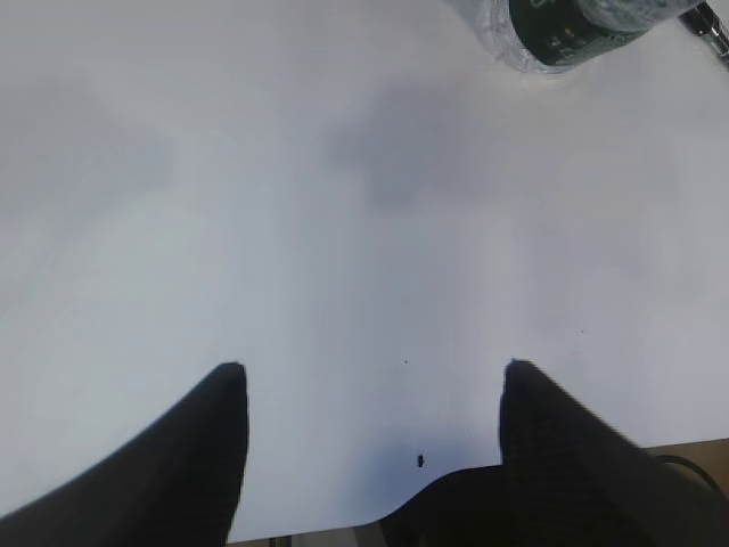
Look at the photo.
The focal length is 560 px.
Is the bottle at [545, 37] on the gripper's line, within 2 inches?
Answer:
no
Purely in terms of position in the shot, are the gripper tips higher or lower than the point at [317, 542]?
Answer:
higher
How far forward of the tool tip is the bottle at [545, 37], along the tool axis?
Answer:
0.172 metres
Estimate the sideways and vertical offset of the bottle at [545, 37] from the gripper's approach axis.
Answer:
0.078 metres right, 0.073 metres up
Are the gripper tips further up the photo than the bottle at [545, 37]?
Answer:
no
